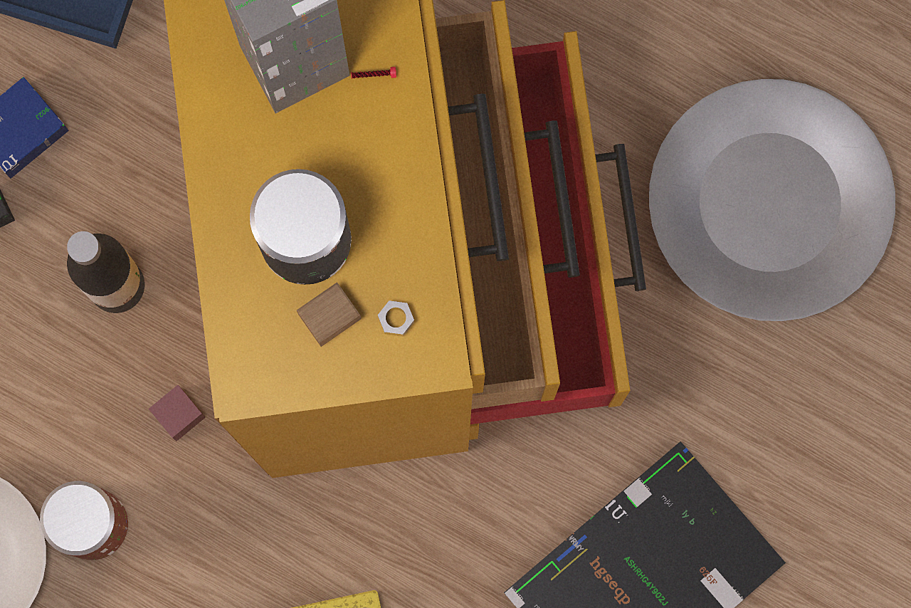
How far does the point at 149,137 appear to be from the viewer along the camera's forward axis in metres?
2.535

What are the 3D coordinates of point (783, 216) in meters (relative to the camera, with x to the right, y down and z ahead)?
(0.347, -0.093, 2.519)

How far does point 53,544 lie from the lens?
236.2 centimetres

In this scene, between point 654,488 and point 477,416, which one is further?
point 654,488

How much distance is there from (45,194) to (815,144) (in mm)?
819

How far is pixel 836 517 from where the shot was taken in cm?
247.5

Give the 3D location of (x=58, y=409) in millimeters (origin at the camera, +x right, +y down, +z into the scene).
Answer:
(-415, 110, 2491)

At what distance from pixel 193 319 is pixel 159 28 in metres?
0.317

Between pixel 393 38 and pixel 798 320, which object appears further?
pixel 798 320

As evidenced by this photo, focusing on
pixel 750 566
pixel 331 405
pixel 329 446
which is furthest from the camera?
pixel 750 566

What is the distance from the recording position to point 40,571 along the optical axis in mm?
2424

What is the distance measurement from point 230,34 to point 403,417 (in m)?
0.366

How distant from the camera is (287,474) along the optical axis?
246.3cm

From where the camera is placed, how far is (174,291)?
251.0cm

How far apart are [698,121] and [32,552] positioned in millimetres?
827

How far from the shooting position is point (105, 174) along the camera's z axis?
2.529 meters

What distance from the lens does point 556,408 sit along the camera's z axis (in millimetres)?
2300
